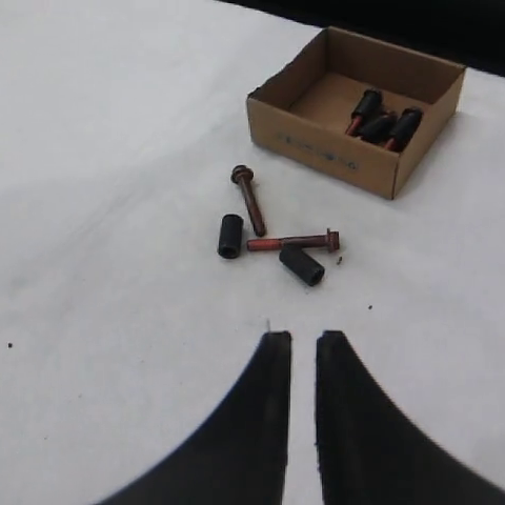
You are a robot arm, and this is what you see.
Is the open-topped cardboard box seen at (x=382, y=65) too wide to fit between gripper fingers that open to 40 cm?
No
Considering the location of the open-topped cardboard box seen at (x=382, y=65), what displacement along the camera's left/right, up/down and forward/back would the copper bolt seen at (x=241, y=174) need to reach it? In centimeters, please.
Right 13.5 cm, up 12.1 cm, forward 8.7 cm
